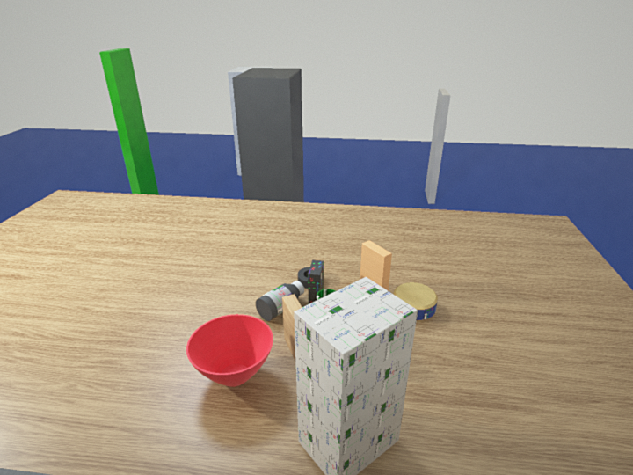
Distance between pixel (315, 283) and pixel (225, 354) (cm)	21.7 centimeters
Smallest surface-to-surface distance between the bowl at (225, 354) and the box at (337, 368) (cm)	9.6 centimeters
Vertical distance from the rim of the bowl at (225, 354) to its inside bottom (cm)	7.0 centimeters
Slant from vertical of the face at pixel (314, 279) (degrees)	1 degree
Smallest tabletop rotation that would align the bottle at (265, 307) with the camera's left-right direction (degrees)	48 degrees
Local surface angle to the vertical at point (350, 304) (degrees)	90 degrees
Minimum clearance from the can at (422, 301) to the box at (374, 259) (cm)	1.2 centimeters
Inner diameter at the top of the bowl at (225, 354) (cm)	12.7 centimeters
